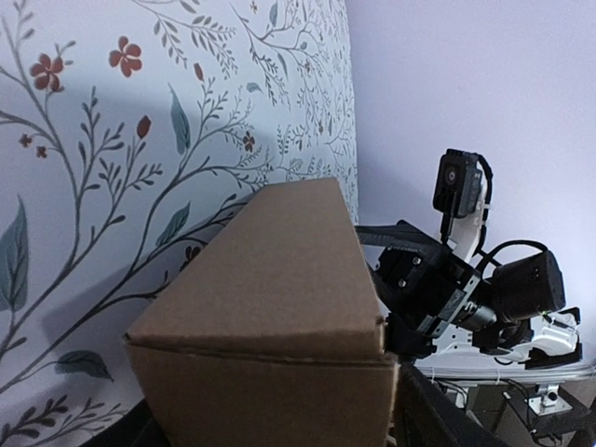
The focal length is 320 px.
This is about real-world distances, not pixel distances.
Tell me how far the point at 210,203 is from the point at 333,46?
383 mm

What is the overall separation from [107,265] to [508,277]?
0.985ft

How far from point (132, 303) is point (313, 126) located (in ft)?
0.891

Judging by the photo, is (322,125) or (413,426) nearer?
(413,426)

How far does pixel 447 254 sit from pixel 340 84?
34.5cm

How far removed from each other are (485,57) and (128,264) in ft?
2.345

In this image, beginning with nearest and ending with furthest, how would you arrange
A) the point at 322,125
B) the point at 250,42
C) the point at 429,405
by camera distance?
1. the point at 429,405
2. the point at 250,42
3. the point at 322,125

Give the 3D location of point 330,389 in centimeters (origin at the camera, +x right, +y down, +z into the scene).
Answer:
(0.7, 3.2, 5.4)

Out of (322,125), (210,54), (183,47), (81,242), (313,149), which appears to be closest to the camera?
(81,242)

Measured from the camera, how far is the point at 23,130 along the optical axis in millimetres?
66

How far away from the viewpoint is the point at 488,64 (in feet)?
1.723

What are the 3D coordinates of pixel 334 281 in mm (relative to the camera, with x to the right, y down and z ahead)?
(9, 14, 70)

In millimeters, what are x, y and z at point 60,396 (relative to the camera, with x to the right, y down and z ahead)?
(-77, 58, 73)

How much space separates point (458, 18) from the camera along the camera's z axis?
1.715 feet

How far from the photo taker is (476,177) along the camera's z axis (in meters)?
0.221

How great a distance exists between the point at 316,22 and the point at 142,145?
32.3cm

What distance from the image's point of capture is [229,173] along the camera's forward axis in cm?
17.7

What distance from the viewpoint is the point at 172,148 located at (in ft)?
0.430

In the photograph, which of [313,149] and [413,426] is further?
[313,149]

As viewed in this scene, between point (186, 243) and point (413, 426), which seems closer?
point (413, 426)

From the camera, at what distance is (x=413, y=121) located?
604 millimetres

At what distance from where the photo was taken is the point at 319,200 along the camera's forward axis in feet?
0.506

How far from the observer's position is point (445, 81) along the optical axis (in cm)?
56.4
